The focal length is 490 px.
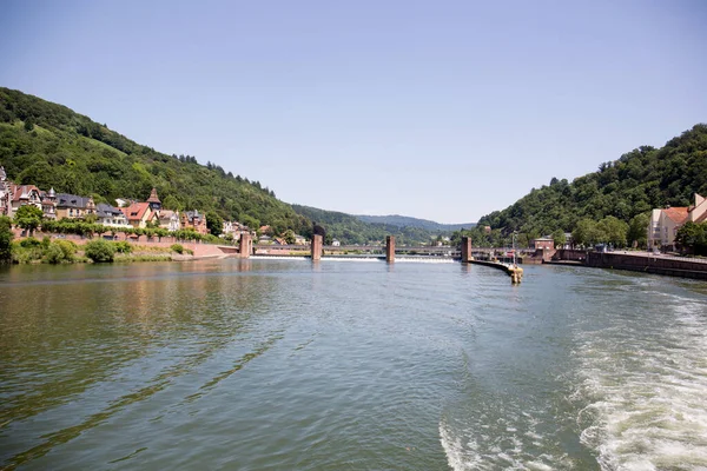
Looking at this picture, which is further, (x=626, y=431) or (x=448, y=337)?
(x=448, y=337)

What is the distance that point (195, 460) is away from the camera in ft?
30.6

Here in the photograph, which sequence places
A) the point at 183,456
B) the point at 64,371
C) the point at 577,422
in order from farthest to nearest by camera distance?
the point at 64,371 > the point at 577,422 > the point at 183,456

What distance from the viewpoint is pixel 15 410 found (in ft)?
38.5

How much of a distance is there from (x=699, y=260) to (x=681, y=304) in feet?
112

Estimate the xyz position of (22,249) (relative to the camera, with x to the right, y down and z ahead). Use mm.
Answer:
(-45053, 1847, 66750)

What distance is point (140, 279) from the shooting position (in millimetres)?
49375

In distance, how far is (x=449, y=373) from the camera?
15.9 m

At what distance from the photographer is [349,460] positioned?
374 inches

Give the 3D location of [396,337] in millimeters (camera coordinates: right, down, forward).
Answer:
(1935, 4586, 22031)

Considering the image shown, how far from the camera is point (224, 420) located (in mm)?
11297

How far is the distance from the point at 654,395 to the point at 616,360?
3988 mm

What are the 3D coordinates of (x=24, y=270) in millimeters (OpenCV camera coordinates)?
(-37620, 3971, 55938)

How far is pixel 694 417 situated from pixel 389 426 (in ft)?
25.2

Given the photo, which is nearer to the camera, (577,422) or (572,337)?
(577,422)

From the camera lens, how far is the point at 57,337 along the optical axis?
20234mm

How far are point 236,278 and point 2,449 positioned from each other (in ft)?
158

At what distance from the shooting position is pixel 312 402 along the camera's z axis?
1274 centimetres

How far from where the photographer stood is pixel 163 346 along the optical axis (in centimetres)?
1878

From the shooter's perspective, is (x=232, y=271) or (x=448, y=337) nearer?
(x=448, y=337)

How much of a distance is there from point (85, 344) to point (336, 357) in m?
9.82

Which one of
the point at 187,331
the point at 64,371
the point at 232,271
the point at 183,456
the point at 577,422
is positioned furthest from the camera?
the point at 232,271

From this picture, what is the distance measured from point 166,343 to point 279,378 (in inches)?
272
